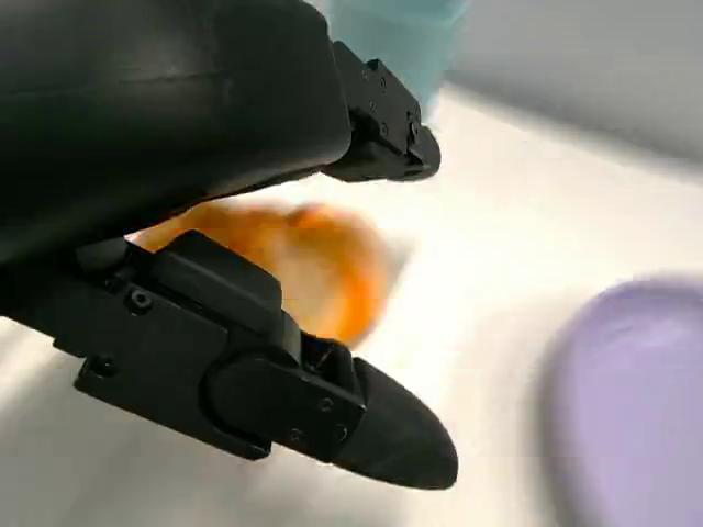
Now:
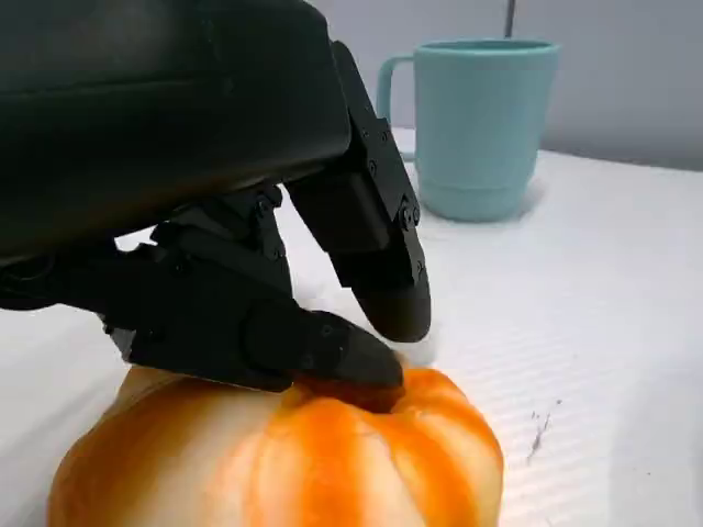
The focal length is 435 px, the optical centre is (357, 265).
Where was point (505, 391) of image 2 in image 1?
[372, 336]
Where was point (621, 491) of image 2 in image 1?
[437, 408]
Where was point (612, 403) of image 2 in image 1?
[443, 347]
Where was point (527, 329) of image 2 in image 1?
[394, 285]
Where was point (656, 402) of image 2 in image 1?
[470, 346]
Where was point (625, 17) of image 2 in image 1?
out of view
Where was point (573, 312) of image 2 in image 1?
[429, 271]
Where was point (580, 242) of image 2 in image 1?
[445, 205]
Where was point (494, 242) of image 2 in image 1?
[377, 197]
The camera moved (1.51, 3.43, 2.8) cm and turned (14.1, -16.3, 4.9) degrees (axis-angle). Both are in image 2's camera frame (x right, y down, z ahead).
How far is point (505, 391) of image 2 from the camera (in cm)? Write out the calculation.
In image 1: (372, 336)
Lens distortion: small
Corrected for the turn = (372, 336) rotated by (-14.1, 16.3, -4.9) degrees = (520, 454)
Disparity in y = 454 - 391 = 63 px
Pixels from centre = 454 - 265 = 189 px
Depth = (focal length * move down - pixels from centre * move ahead) / disparity = (435 * 3.43 - 189 * 2.8) / 63 = (1492.05 - 529.2) / 63 = 962.85 / 63 = 15.3 cm
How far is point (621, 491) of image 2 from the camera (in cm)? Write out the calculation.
In image 1: (437, 408)
Lens distortion: small
Corrected for the turn = (437, 408) rotated by (-14.1, 16.3, -4.9) degrees = (619, 551)
Disparity in y = 551 - 491 = 60 px
Pixels from centre = 551 - 265 = 286 px
Depth = (focal length * move down - pixels from centre * move ahead) / disparity = (435 * 3.43 - 286 * 2.8) / 60 = (1492.05 - 800.8) / 60 = 691.25 / 60 = 11.5 cm
